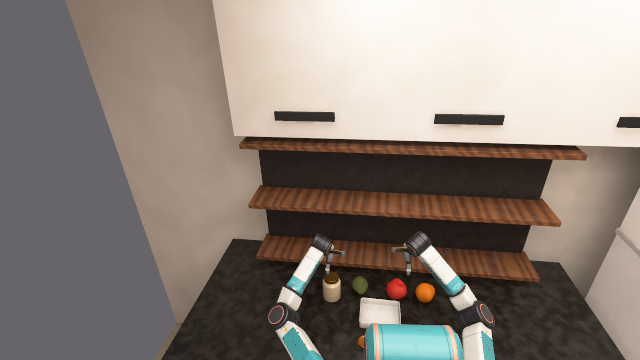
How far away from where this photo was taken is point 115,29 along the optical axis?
1.625 metres

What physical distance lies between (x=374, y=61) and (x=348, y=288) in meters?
1.082

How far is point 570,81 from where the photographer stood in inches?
47.88

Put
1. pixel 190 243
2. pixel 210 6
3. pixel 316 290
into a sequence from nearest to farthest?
pixel 210 6
pixel 316 290
pixel 190 243

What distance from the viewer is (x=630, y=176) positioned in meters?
1.595

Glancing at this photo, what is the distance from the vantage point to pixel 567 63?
1.190 m

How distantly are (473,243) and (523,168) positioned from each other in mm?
473

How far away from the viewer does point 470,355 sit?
1051 millimetres

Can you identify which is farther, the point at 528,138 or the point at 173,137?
the point at 173,137

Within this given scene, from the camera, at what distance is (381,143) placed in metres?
1.463

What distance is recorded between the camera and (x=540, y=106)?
127.2 centimetres

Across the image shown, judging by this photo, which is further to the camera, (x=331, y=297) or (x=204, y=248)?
(x=204, y=248)

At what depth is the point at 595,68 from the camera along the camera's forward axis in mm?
1185

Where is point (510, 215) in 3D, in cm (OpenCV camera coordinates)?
(85.7, 16.0, 151.1)

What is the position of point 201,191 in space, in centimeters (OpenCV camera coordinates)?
(-71.1, 6.9, 201.5)

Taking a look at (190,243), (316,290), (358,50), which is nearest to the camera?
(358,50)

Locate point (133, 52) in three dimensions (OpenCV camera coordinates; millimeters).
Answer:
(-925, -633, 1666)

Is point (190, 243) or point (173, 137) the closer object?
point (173, 137)

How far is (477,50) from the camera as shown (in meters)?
1.213

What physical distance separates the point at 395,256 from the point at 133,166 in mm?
1603

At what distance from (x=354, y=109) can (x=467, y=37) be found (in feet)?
1.571

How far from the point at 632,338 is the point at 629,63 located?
1.083m

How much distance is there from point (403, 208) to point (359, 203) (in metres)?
0.209
